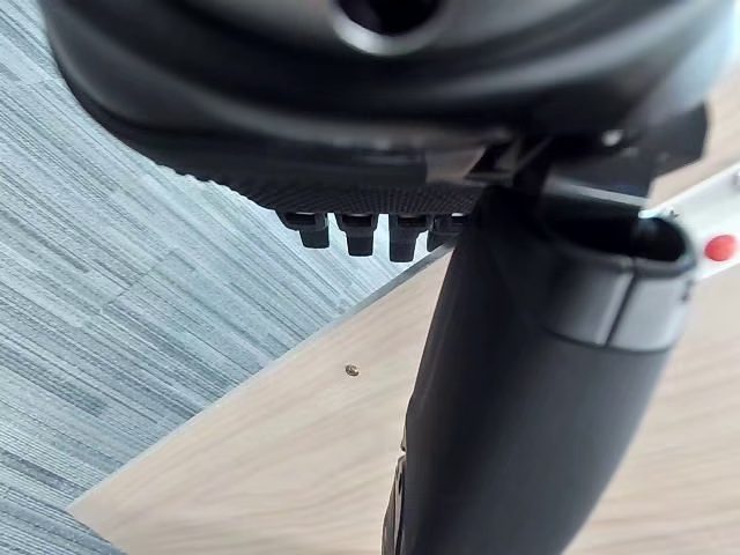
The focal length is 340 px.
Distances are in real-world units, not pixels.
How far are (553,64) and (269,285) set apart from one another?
108.4 centimetres

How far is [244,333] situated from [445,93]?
37.54 inches

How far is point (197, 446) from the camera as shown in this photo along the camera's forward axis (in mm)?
298

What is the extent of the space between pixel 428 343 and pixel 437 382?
0.034 feet

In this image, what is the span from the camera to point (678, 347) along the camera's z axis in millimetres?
134

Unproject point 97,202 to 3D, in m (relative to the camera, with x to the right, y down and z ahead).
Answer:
(-0.652, -0.210, 0.783)

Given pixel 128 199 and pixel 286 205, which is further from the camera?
pixel 128 199

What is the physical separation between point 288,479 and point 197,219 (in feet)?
2.944

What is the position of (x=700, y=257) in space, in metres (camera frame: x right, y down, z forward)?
(0.106, -0.013, 0.115)

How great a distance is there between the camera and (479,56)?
1.55 inches

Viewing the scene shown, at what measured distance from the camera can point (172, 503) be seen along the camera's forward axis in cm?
36.8

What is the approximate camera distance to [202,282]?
0.887 meters

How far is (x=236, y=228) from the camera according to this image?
1063mm

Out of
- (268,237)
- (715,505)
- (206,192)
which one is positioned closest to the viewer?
(715,505)

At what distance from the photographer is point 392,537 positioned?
87 mm

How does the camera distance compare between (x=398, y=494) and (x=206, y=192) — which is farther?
(x=206, y=192)

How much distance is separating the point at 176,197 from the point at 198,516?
2.815 feet

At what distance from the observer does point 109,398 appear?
0.649 meters

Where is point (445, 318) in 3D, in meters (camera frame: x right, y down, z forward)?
(0.011, 0.004, 0.062)

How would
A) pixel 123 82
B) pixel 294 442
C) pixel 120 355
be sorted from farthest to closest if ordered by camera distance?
pixel 120 355
pixel 294 442
pixel 123 82

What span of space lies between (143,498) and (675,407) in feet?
1.632

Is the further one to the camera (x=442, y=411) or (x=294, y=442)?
(x=294, y=442)

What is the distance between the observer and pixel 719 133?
10.1 centimetres
